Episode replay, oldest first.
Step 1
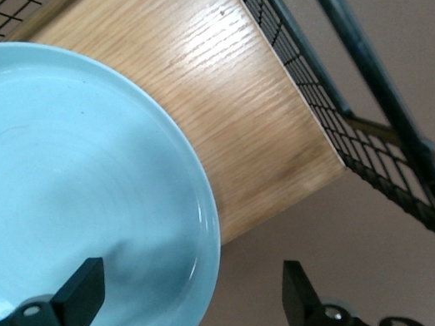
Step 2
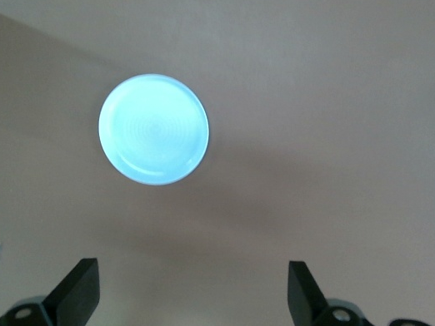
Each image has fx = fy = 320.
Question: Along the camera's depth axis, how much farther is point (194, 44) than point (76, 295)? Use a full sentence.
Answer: Compared with point (76, 295), point (194, 44) is farther from the lens by 15.5 in.

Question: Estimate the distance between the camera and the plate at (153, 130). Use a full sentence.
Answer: The distance from the camera to the plate at (153, 130) is 21.8 in.

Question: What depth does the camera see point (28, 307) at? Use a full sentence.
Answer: The camera is separated from point (28, 307) by 4.3 in.

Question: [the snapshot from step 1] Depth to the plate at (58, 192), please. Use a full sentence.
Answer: The plate at (58, 192) is at a depth of 6.8 in.

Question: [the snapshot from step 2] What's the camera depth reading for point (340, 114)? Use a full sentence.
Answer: The camera sees point (340, 114) at a depth of 21.3 in.

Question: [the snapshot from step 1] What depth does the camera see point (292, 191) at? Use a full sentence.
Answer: Measured from the camera, point (292, 191) is 6.5 in away.

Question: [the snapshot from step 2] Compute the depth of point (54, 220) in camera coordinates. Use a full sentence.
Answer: The camera sees point (54, 220) at a depth of 23.8 in.

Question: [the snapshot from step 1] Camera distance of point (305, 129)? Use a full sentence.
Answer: From the look of it, point (305, 129) is 6.2 in from the camera.

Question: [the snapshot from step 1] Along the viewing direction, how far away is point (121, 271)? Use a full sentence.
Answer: Measured from the camera, point (121, 271) is 7.0 in away.

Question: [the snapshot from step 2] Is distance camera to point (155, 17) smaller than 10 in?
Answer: No

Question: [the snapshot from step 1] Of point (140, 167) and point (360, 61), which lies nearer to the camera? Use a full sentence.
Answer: Of point (140, 167) and point (360, 61), the shallower in depth is point (360, 61).

